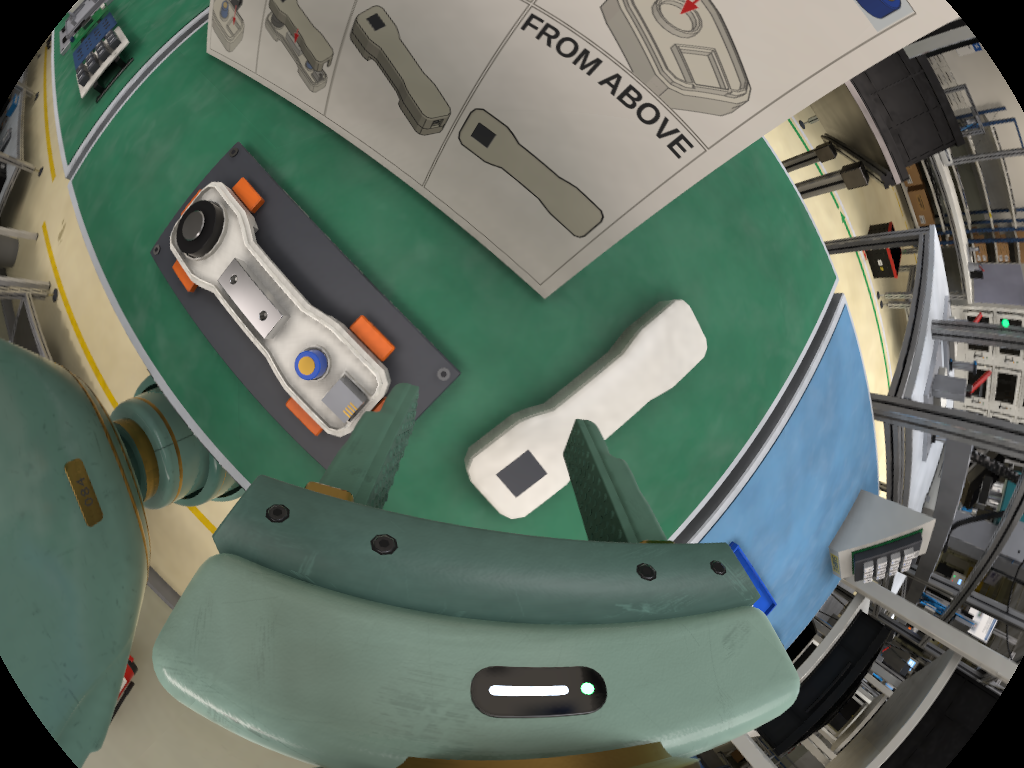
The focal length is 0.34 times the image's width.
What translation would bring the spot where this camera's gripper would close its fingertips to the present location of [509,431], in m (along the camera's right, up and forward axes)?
(0.006, -0.013, 0.063)

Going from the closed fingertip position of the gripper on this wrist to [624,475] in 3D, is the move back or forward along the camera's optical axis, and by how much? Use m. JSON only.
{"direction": "back", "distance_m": 0.036}

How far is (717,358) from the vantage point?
0.880 ft

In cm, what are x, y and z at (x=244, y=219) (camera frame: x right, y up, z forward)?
(-16.7, 10.3, 15.6)

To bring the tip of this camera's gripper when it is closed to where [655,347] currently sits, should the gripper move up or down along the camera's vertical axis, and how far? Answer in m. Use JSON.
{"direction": "up", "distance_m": 0.042}

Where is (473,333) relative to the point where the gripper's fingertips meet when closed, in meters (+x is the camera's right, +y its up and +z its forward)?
(-0.017, 0.049, 0.072)

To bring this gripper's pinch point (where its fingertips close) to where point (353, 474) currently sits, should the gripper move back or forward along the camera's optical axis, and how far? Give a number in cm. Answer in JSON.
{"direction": "back", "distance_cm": 6.9}

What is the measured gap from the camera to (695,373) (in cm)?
26.4

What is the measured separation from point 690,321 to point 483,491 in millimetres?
189

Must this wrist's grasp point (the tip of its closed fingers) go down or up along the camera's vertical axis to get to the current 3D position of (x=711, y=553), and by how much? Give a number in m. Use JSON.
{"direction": "down", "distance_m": 0.024}

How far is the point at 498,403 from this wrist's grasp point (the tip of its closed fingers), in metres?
0.082

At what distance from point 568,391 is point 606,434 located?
0.128ft

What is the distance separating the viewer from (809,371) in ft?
1.008

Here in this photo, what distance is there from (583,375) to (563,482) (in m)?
0.074

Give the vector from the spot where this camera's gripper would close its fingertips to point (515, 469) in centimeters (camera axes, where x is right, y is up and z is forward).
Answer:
(1.0, -3.7, 6.5)

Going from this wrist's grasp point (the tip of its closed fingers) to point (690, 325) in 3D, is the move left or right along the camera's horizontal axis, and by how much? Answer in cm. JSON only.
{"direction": "right", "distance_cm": 13.9}

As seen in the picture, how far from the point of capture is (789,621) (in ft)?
1.330

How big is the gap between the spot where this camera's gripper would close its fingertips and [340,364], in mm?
99

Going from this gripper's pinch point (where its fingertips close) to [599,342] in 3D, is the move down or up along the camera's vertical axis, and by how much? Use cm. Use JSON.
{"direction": "up", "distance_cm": 4.6}

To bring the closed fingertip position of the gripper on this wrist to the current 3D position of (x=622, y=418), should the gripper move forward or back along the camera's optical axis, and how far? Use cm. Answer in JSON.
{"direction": "forward", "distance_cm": 7.7}
